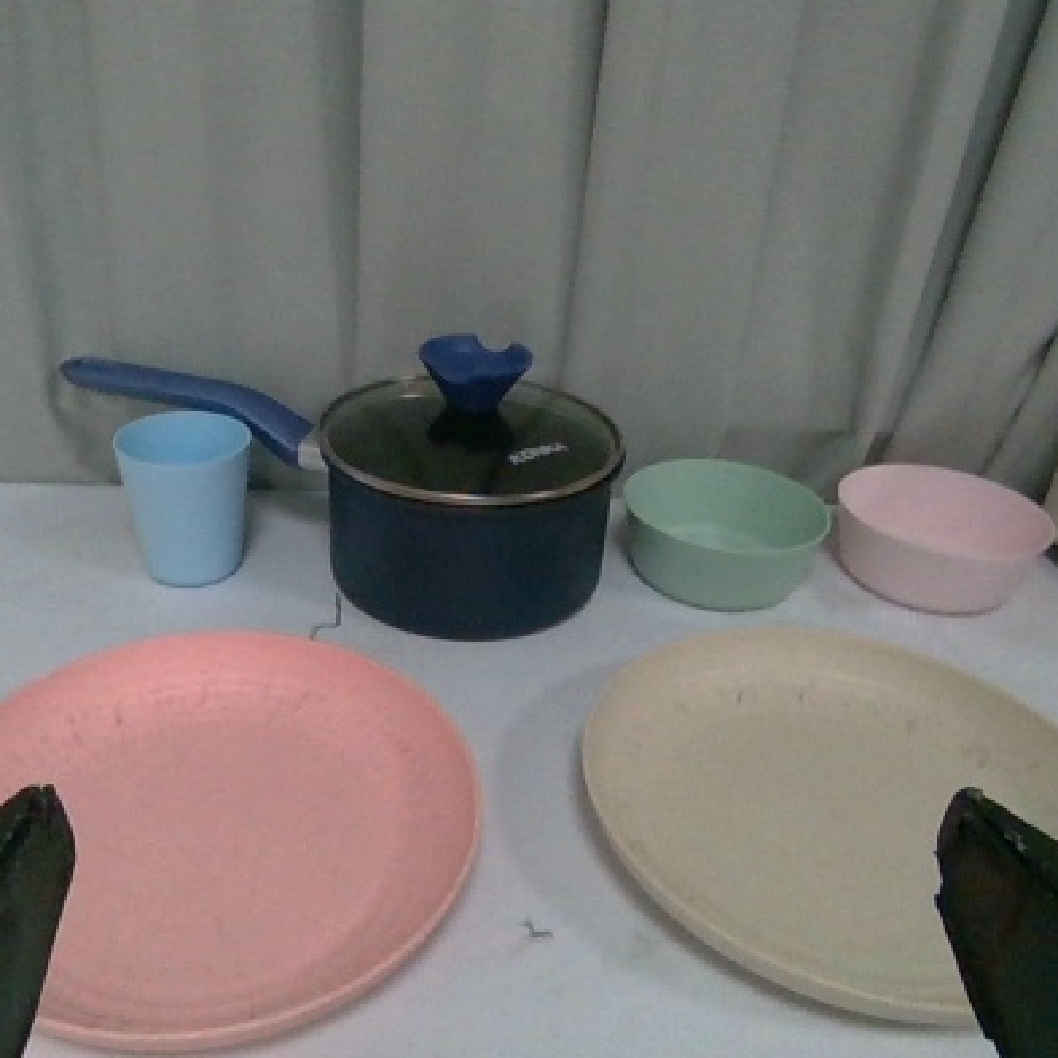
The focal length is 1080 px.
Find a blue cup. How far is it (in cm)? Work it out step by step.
Position in the image: (183, 460)
Edge pixels: (182, 412), (182, 584)
Size in the image = 584 − 412 = 172 px
Physical size ≈ 10.2 cm
Depth = focal length × physical size ÷ size in the image = 1080 × 10.2 ÷ 172 = 64.0 cm
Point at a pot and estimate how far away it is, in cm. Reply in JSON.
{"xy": [487, 436], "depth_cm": 58.1}
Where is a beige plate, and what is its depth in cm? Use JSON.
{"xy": [774, 769], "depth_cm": 48.7}
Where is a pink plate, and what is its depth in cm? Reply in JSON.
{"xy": [267, 790], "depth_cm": 47.1}
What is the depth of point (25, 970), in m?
0.091
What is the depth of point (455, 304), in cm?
64.0
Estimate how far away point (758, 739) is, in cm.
50.3
